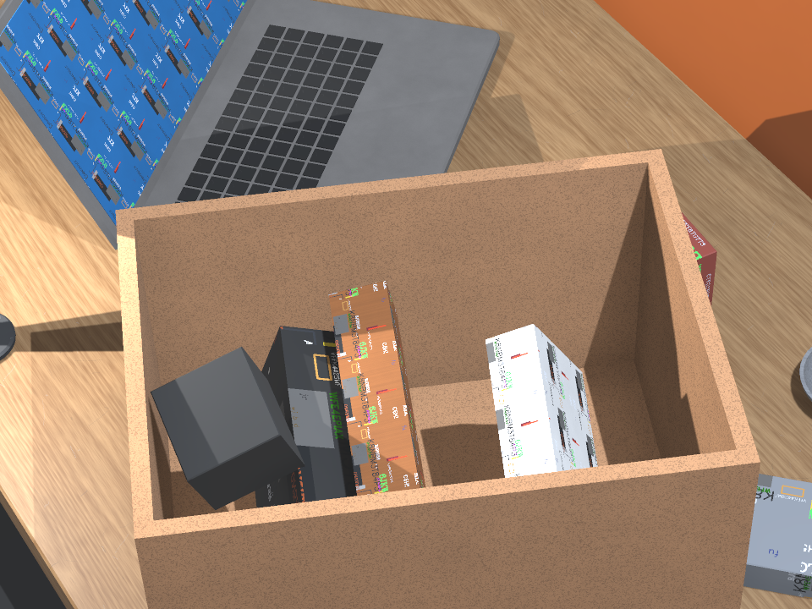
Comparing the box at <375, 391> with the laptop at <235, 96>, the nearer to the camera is the box.
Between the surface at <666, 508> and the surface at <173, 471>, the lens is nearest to the surface at <666, 508>.
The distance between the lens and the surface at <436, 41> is 2.02 metres.
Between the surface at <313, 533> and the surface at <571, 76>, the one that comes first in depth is the surface at <313, 533>.
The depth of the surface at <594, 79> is 1.99 metres.
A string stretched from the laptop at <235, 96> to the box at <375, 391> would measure 0.53 metres.
